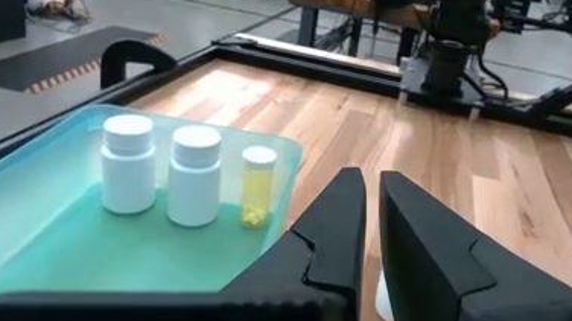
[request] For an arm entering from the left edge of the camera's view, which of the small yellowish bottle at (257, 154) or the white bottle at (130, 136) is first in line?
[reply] the white bottle
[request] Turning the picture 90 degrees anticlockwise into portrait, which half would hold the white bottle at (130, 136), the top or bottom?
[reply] bottom
